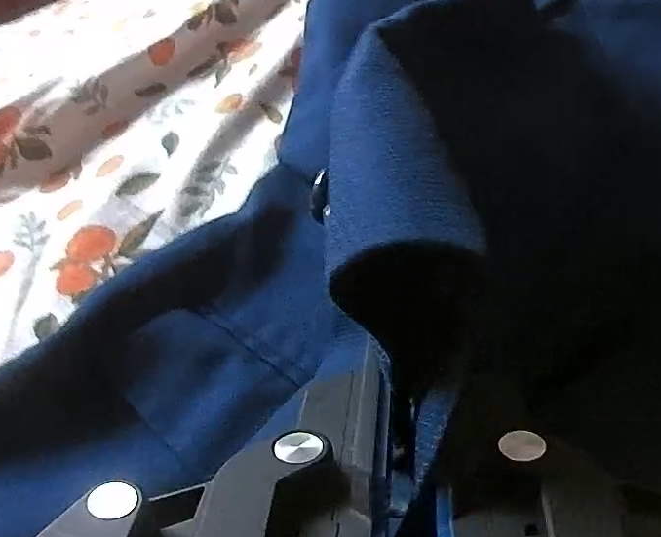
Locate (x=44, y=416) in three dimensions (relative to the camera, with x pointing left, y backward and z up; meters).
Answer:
(0.097, -0.182, -0.052)

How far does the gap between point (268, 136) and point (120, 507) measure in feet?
0.812

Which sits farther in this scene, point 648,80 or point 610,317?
point 648,80

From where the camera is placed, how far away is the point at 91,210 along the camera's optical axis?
293 millimetres

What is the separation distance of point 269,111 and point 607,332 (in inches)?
8.48

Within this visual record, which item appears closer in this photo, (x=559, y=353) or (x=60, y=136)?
(x=559, y=353)

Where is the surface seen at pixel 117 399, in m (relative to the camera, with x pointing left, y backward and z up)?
(0.072, -0.189, -0.045)

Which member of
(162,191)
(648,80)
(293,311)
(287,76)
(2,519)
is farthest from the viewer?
(287,76)

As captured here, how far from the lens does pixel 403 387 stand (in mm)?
97

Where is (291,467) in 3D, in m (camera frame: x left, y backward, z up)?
(0.006, -0.078, -0.027)

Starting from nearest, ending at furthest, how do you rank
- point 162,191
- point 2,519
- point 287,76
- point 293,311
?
1. point 2,519
2. point 293,311
3. point 162,191
4. point 287,76

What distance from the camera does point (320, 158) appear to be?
0.260m

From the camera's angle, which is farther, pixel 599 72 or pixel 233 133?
pixel 233 133

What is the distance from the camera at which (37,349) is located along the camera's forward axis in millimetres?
190

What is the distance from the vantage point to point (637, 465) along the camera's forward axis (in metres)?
0.137

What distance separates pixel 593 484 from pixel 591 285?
4.60 inches

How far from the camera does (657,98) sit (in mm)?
237

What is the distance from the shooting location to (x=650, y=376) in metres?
0.155

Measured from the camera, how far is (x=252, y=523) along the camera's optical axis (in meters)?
0.069

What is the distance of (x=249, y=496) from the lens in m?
0.074

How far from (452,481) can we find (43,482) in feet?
0.477

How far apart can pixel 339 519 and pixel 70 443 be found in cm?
13.8

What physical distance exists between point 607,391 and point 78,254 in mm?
235
